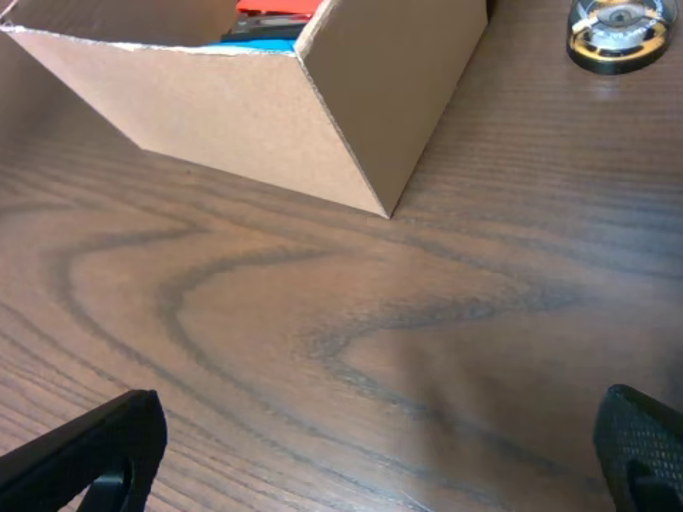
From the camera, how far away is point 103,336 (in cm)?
25.5

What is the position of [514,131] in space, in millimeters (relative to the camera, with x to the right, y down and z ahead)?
(84, -60, 217)

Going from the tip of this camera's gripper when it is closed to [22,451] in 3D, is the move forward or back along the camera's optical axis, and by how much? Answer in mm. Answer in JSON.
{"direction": "back", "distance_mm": 25}

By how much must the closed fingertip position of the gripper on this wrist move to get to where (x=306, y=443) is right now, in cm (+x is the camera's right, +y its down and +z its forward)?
(-2.1, 4.1, 9.4)

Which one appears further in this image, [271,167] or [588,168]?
[271,167]

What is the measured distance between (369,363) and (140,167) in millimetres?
210

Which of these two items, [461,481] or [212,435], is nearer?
[461,481]

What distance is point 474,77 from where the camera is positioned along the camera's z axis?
241mm

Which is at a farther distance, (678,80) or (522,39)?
(522,39)

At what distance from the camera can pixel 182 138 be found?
0.830 ft

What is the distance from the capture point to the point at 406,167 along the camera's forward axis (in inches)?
8.60

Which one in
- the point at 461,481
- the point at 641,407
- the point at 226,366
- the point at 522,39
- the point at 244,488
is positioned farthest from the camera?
the point at 522,39

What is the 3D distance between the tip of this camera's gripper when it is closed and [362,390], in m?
0.097

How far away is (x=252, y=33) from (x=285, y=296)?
0.179 m

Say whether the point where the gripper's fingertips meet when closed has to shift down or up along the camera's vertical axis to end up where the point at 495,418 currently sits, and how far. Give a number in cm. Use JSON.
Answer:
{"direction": "down", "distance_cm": 2.5}

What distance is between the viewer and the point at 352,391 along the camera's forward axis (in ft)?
0.625

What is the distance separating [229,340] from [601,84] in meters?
0.215

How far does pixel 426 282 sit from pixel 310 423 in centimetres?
7.6

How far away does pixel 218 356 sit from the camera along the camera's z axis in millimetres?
222

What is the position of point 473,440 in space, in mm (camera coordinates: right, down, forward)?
(48, 67, 165)

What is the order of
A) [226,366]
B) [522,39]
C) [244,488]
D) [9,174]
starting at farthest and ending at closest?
[9,174] → [522,39] → [226,366] → [244,488]

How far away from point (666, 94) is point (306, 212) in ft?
0.581

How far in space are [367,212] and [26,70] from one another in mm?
388

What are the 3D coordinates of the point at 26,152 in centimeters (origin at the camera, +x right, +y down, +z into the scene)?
(-24.0, -7.9, 36.7)

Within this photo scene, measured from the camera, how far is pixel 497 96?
0.754ft

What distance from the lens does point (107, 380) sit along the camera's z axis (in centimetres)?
24.0

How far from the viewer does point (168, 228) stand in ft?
0.895
